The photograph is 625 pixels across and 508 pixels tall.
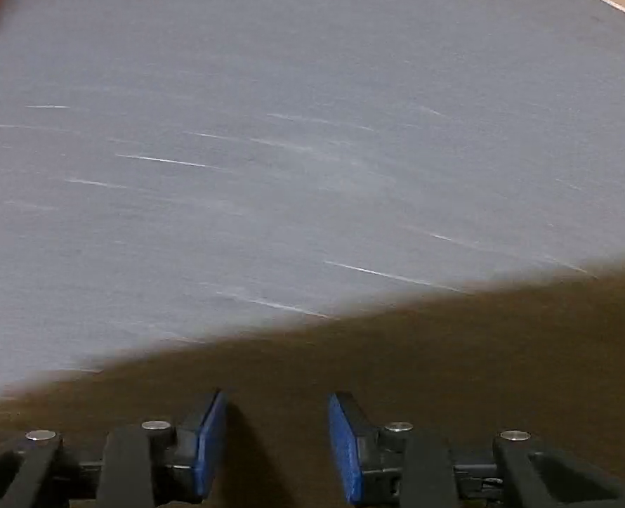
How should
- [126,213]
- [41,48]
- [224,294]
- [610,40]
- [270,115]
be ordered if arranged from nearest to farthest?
[224,294] < [126,213] < [270,115] < [610,40] < [41,48]

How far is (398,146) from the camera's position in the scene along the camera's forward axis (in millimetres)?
350

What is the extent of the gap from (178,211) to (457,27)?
1.188 feet

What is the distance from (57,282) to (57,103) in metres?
0.263

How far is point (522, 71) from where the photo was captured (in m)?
0.424

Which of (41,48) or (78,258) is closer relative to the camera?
(78,258)

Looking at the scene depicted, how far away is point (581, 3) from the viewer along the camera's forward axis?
0.565 m

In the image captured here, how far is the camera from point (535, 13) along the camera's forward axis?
533 mm

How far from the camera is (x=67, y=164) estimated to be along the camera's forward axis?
0.377 meters

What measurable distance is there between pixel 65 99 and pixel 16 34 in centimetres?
35.3

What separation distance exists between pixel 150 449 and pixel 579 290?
9.05 inches

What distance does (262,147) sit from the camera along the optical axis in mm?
361

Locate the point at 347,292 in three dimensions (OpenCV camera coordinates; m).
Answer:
(0.017, 0.019, 0.260)

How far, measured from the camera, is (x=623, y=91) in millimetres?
397

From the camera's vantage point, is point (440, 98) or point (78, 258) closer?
point (78, 258)

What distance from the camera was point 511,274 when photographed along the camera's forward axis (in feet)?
0.846

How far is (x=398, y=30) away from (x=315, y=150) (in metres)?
0.231

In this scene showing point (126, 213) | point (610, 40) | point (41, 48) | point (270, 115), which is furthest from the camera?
point (41, 48)

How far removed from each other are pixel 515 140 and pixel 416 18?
9.75 inches

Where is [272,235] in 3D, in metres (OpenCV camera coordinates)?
(-0.022, -0.011, 0.296)

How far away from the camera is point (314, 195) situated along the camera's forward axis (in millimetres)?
318

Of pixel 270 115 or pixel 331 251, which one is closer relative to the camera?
pixel 331 251

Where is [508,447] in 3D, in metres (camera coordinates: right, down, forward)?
(0.036, 0.034, 0.086)
